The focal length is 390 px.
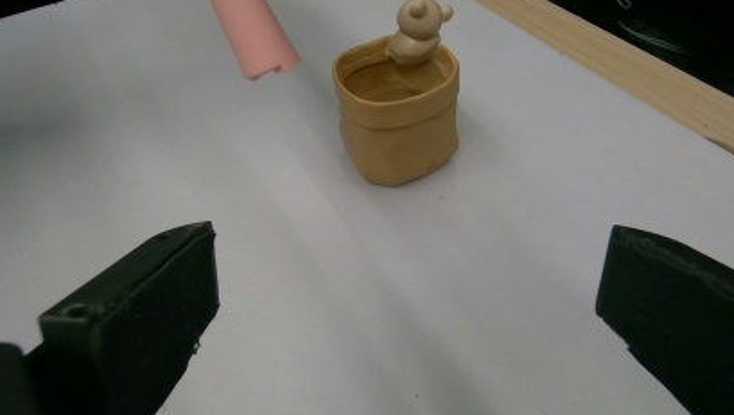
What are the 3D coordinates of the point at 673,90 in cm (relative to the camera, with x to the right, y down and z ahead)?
(28.2, -10.7, 35.5)

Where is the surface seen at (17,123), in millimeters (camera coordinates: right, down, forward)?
(-305, -74, 336)

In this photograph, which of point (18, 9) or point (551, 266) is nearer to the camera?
point (551, 266)

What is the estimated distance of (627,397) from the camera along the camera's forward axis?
0.199 meters

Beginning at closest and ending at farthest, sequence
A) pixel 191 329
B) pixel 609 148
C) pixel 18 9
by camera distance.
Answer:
pixel 191 329 → pixel 609 148 → pixel 18 9

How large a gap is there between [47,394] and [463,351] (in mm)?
197

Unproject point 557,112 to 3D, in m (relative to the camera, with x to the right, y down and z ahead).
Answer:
(0.155, -0.078, 0.316)

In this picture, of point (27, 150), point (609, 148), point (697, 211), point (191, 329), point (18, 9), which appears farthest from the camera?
point (18, 9)

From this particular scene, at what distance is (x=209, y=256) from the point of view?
3.12 inches

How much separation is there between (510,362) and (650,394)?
0.230ft

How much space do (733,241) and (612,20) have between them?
1.562 m

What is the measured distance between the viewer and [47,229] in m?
0.273

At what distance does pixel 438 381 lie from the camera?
20.7 centimetres

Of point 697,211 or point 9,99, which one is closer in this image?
point 697,211

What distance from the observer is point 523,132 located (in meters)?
0.306

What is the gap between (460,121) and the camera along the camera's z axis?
0.315 metres

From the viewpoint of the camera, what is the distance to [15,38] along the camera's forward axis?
1.345 feet

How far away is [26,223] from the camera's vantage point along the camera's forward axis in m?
0.277

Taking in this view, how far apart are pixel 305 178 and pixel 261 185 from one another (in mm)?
33

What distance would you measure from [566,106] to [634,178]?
0.080 m

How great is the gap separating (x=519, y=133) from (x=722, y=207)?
0.140 meters

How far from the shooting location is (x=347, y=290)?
238mm

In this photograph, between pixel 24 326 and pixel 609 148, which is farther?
pixel 609 148
